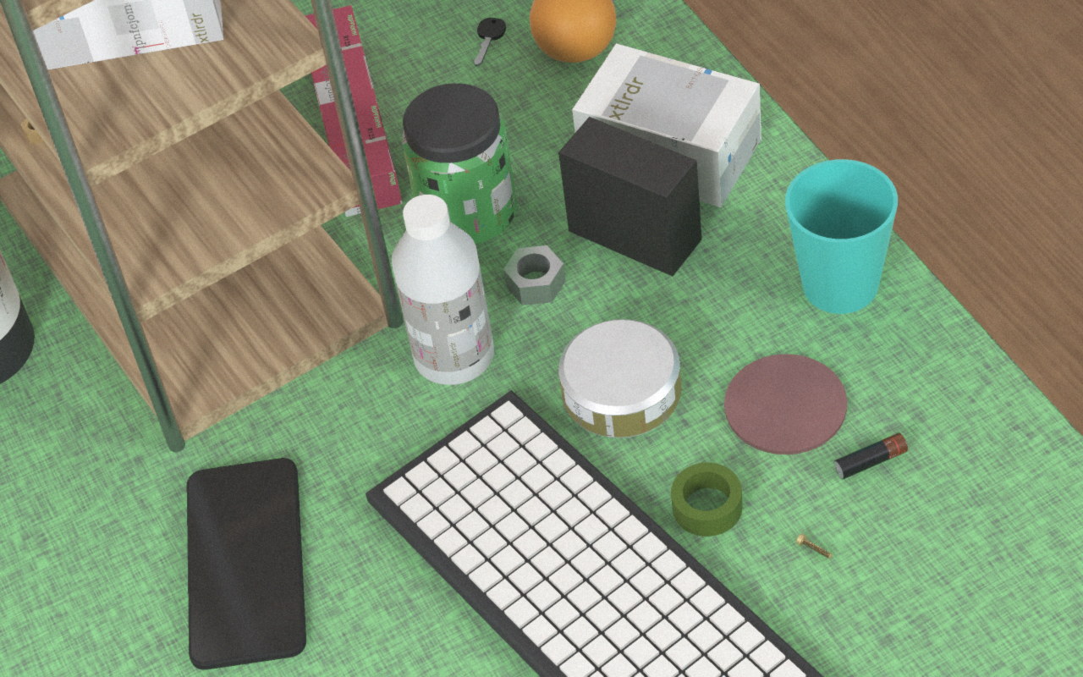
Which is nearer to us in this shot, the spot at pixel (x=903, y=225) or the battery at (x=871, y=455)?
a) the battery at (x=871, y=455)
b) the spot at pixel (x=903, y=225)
a
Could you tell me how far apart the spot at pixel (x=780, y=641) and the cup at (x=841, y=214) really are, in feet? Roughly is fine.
1 ft.
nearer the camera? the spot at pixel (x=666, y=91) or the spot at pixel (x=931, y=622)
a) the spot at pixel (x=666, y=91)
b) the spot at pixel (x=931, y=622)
b
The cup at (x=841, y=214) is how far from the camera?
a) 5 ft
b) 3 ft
a
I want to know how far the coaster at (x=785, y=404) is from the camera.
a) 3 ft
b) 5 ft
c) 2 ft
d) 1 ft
b
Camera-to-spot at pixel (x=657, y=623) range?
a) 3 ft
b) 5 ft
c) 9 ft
b
